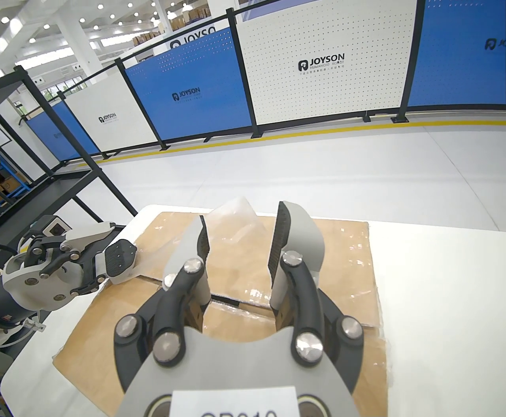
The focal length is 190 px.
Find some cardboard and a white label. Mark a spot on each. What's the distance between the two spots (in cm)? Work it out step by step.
Cardboard: at (234, 245), depth ≈ 24.2 cm
White label: at (278, 401), depth ≈ 5.0 cm
Gap in the image plane ≈ 2.6 cm
Depth gap = 24.2 - 5.0 = 19.2 cm
Total distance = √(gap in the image plane² + depth gap²) = √(2.6² + 19.2²) = 19.4 cm
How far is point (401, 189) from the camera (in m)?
1.20
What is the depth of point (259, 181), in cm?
159.3
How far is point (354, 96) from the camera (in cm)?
178.3
